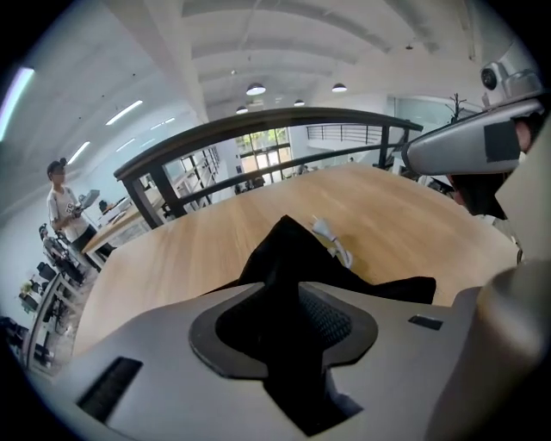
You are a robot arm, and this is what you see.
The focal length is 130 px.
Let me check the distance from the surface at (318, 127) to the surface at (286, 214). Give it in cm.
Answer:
742.1 cm
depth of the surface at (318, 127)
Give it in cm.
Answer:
573.4 cm
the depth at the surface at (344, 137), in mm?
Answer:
5085 mm
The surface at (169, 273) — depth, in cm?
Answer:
20.1 cm
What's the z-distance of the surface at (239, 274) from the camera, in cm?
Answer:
18.8 cm
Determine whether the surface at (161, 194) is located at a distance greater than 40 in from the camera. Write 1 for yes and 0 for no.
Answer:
0
